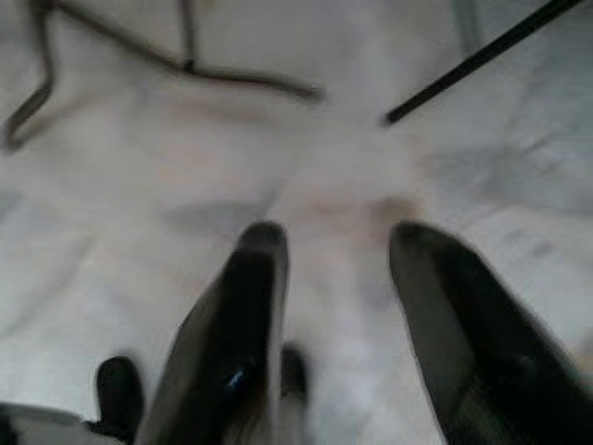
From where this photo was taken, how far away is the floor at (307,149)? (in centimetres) Seen from the camera, the floor at (307,149) lies at a depth of 73.5 cm.
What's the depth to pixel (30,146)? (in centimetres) The estimated depth of pixel (30,146) from the camera is 77.6 cm.
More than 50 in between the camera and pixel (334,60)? No
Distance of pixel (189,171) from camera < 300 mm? No
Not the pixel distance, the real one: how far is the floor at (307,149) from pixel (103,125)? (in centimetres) The real-world distance between the floor at (307,149) and pixel (103,125) is approximately 42.6 cm.
